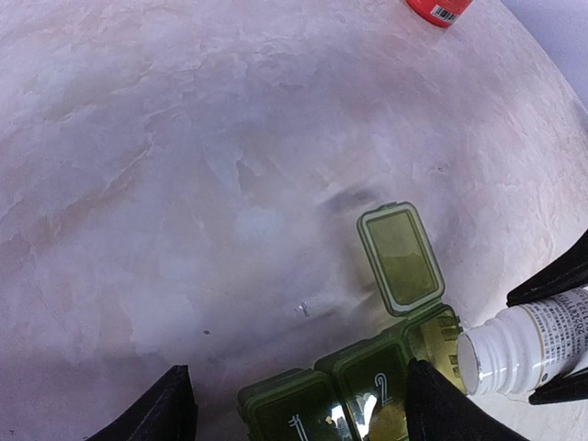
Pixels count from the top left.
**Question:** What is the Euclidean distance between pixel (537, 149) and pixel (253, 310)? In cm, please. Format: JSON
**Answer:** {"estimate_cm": 26.3}

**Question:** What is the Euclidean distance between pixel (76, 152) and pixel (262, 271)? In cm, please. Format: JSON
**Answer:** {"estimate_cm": 9.1}

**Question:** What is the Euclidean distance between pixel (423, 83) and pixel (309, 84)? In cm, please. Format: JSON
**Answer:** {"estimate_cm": 8.7}

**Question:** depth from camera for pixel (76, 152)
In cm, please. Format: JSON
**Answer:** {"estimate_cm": 11.0}

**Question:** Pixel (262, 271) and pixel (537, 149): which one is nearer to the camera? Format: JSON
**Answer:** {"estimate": "pixel (262, 271)"}

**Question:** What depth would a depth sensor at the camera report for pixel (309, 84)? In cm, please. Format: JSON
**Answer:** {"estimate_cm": 15.7}

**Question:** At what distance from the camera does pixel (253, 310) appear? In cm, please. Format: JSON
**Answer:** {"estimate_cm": 11.3}

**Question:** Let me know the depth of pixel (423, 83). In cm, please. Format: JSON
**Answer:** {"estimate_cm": 19.0}

